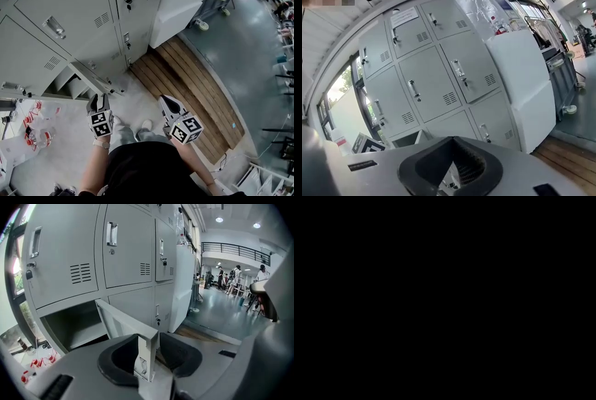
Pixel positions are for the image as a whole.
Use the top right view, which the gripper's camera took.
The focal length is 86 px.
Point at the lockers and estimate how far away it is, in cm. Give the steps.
Pixel: (440, 84)
Opposite edges: (415, 90), (448, 75)
Size in pixels = √((448 - 415)² + (90 - 75)²) = 36 px
Actual size ≈ 22.1 cm
Distance = focal length · actual size / size in pixels = 86 · 22.1 / 36 = 52.8 cm
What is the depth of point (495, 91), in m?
0.547
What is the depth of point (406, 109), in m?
0.483
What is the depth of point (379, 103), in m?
0.459
